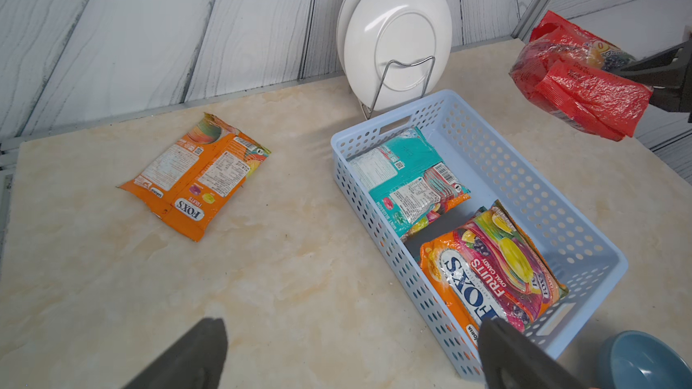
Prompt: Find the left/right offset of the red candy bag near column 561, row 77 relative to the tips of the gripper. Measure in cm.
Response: right by 25.2 cm

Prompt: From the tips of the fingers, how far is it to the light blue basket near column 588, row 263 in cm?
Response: about 44.3 cm

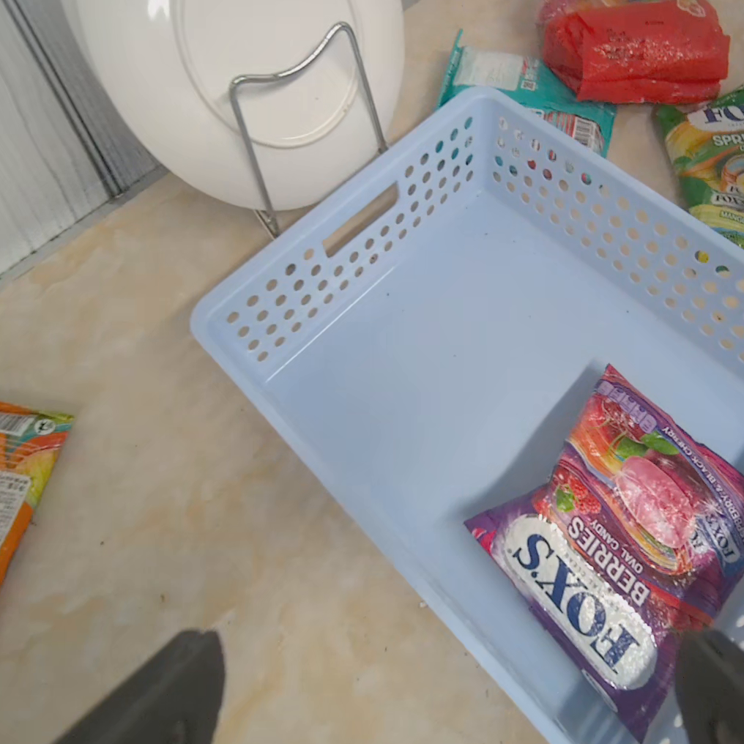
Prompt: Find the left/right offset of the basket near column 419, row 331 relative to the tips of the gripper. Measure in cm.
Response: left by 0.9 cm

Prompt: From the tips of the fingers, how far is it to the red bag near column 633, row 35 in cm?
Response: about 44.7 cm

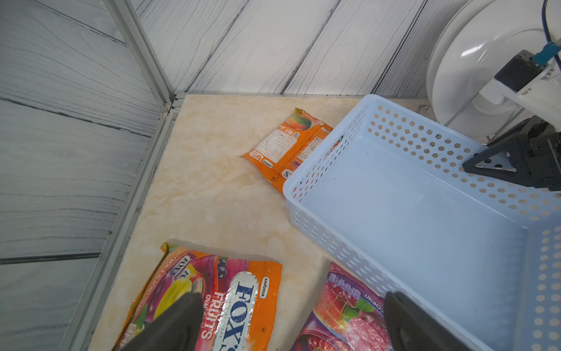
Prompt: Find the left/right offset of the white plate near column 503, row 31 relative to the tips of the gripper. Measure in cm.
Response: right by 29.9 cm

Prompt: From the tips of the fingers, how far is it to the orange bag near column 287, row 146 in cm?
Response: about 27.8 cm

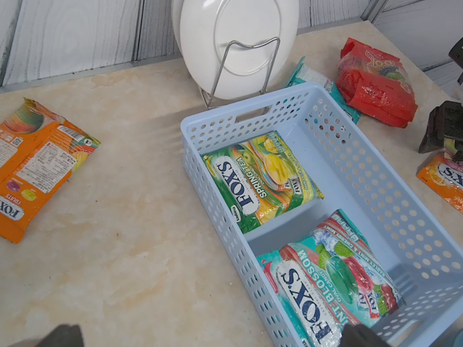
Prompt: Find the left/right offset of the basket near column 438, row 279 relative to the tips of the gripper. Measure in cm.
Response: right by 31.1 cm

